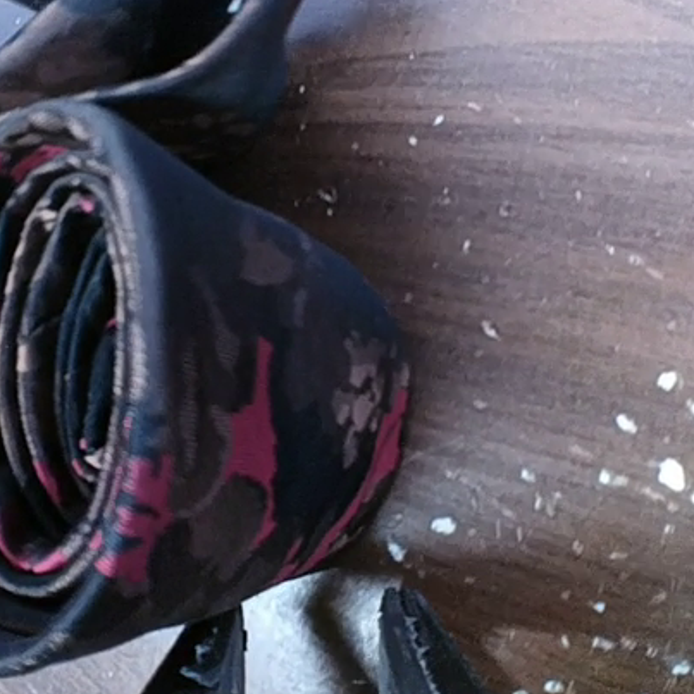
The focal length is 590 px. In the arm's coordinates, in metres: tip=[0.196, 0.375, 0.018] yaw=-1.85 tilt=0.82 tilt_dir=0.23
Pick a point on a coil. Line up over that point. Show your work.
Coil: at (90, 393)
Going straight down, the gripper lands at: (335, 605)
Error right in the picture ≈ -0.016 m
Error up in the picture ≈ 0.037 m
Picture right, in the arm's axes = (cos(yaw), sin(yaw)) = (cos(-1.85), sin(-1.85)) = (-0.276, -0.961)
Picture up, in the arm's axes = (-sin(yaw), cos(yaw)) = (0.961, -0.276)
Move = error right × picture right + error up × picture up = -0.016 × (-0.276, -0.961) + 0.037 × (0.961, -0.276) = (0.040, 0.005) m
New position = tip + move = (0.196, 0.375) + (0.040, 0.005) = (0.236, 0.380) m
Distance to move = √(0.040² + 0.005²) = 0.040 m
Lined up to begin with (within 0.02 m)? 0.040 ≥ 0.02, so no
